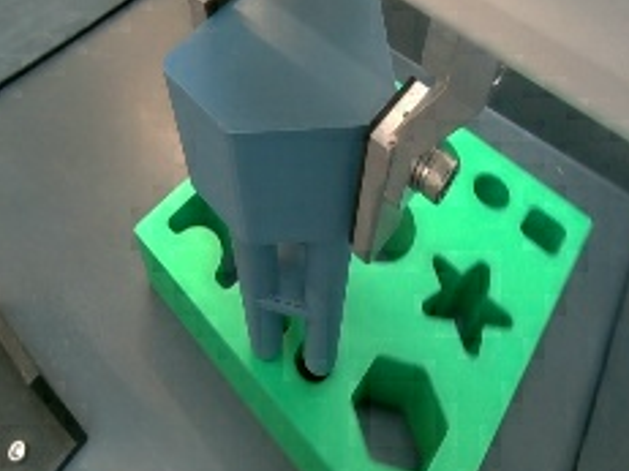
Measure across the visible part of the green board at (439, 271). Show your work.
Physical span ≈ 23.7 cm
Opposite edges: (259, 416), (544, 189)
Apparent span = √((544 − 259)² + (416 − 189)²) = 364 px
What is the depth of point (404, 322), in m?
0.26
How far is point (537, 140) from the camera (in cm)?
40.3
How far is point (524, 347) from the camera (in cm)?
25.0
